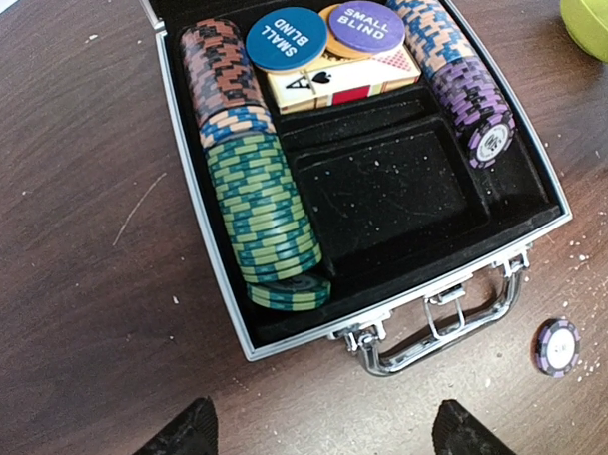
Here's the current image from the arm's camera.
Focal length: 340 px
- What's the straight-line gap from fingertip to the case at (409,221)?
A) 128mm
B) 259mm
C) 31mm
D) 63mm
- A) 128mm
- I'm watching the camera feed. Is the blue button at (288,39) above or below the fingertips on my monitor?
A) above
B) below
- A) above
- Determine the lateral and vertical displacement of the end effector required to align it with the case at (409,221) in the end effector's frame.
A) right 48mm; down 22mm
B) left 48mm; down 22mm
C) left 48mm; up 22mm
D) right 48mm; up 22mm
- D) right 48mm; up 22mm
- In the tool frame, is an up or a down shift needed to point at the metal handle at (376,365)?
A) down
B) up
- A) down
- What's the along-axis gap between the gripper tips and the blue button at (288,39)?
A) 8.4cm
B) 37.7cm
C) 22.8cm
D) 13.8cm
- D) 13.8cm
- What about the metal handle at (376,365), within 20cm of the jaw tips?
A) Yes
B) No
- A) Yes
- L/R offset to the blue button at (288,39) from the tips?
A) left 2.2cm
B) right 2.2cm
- A) left 2.2cm
